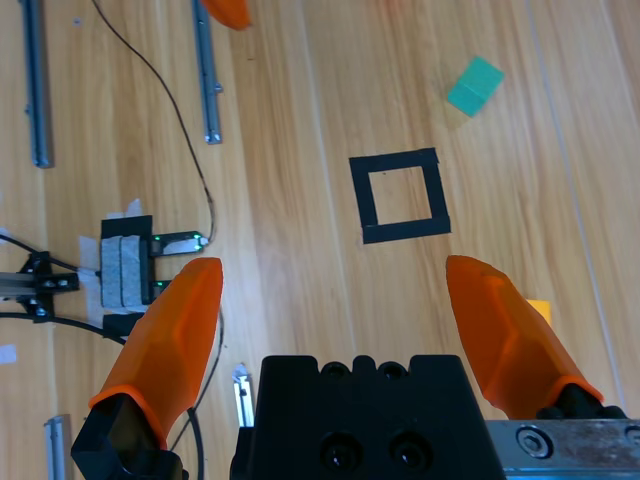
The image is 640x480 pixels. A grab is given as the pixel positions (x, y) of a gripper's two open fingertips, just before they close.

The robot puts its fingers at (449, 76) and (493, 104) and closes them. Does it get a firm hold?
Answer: Yes

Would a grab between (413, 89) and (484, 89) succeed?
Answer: No

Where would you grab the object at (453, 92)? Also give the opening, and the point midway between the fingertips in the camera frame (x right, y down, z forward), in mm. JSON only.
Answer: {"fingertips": [[449, 77], [491, 107]], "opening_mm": 61, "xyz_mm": [177, -184, 459]}

